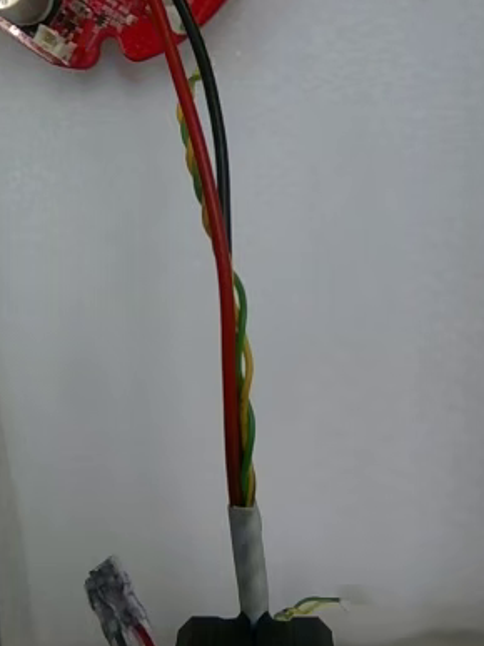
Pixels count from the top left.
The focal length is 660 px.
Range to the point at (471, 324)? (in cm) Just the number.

20.9

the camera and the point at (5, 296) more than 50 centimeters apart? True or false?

false

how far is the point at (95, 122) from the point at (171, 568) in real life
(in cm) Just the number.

14.7

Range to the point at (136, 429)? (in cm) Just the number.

21.4

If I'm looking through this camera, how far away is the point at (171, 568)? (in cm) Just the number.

22.4

